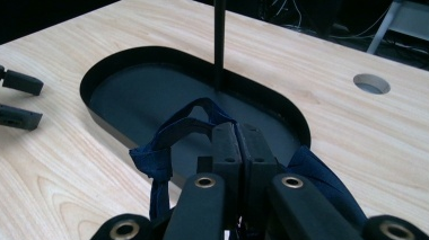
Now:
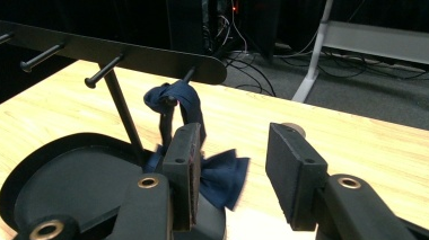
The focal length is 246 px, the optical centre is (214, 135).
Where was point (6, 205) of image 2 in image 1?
[84, 96]
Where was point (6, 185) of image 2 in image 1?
[85, 79]
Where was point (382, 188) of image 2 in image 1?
out of view
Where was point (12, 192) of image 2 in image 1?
[89, 88]
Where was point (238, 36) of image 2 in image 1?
[294, 9]
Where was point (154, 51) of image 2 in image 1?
out of view
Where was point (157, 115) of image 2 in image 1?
[227, 48]
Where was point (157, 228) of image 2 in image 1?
on the gripper
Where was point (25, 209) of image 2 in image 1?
[99, 105]
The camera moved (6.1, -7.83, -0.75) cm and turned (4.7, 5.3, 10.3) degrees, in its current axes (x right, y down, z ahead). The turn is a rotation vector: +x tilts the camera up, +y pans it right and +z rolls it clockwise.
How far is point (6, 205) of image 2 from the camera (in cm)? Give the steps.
Match in image 1: (84, 96)
Lens distortion: small
With the camera's turn undone = (84, 96) rotated by (-4.7, -5.3, -10.3) degrees = (51, 142)
Parallax in y = 142 − 205 = -63 px
Pixels from centre = 142 − 135 = 7 px
Depth = (focal length × move down − pixels from centre × move ahead) / parallax = (246 × (-7.83) − 7 × (-0.75)) / (-63) = (-1926.18 − (-5.25)) / (-63) = -1920.93 / (-63) = 30.5 cm
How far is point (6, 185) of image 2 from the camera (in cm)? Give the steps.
Match in image 1: (85, 79)
Lens distortion: small
With the camera's turn undone = (85, 79) rotated by (-4.7, -5.3, -10.3) degrees = (50, 124)
Parallax in y = 124 − 185 = -61 px
Pixels from centre = 124 − 135 = -11 px
Depth = (focal length × move down − pixels from centre × move ahead) / parallax = (246 × (-7.83) − (-11) × (-0.75)) / (-61) = (-1926.18 − 8.25) / (-61) = -1934.43 / (-61) = 31.7 cm
